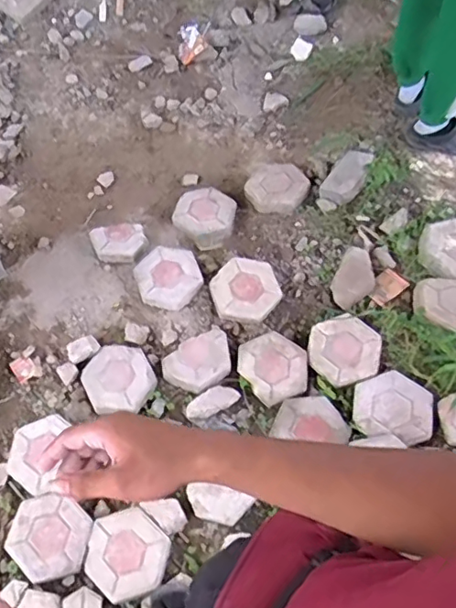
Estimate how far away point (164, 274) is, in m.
1.746
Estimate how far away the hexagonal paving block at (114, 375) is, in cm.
162.7
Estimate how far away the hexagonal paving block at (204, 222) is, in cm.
192.6
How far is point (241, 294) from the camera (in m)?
1.705
